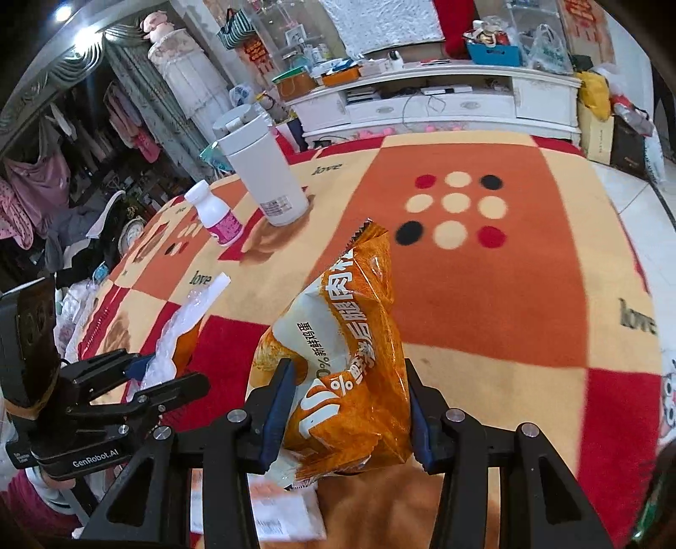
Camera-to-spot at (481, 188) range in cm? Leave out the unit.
24.6
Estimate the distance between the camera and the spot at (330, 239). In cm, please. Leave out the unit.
28.5
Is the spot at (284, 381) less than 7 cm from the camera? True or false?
false
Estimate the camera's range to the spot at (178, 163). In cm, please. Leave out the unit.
191.3
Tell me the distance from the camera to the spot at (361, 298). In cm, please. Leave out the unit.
9.2
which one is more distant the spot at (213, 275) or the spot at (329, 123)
spot at (329, 123)
